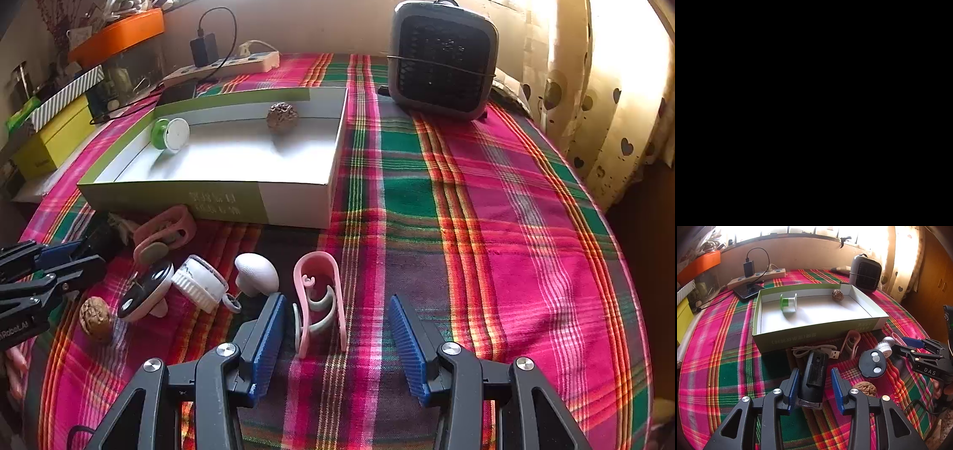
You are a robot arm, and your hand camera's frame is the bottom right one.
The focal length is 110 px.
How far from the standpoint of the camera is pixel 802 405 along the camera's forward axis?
89 mm

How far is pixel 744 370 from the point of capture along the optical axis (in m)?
0.117

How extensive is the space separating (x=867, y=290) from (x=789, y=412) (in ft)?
1.345

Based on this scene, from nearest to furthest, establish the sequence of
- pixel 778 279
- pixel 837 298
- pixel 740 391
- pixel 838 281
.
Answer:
pixel 740 391 → pixel 837 298 → pixel 778 279 → pixel 838 281

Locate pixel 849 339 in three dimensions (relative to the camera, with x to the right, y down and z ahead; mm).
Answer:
(51, 3, 155)

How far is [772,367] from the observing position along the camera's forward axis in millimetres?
127

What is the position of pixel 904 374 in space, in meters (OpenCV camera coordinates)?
(0.160, 0.062, 0.133)

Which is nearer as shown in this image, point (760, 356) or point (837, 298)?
point (760, 356)

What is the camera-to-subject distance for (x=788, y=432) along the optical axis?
77 millimetres

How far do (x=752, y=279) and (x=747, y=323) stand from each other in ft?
0.897

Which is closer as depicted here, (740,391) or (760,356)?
(740,391)

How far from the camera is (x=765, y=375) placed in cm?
11.8

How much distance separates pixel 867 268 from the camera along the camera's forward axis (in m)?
0.271

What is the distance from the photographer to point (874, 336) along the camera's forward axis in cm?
18.5

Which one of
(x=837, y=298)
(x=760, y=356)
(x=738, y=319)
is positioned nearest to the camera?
(x=760, y=356)

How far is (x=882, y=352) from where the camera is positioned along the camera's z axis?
0.136 meters

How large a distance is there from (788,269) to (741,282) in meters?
0.263

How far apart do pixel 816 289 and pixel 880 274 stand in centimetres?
26.2

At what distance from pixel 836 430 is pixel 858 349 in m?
0.122

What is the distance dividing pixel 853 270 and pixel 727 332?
15.28 inches

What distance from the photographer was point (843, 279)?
0.429 m

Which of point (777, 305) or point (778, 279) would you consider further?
point (778, 279)

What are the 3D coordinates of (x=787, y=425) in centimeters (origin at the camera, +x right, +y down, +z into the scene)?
(-3.0, 9.2, 8.2)
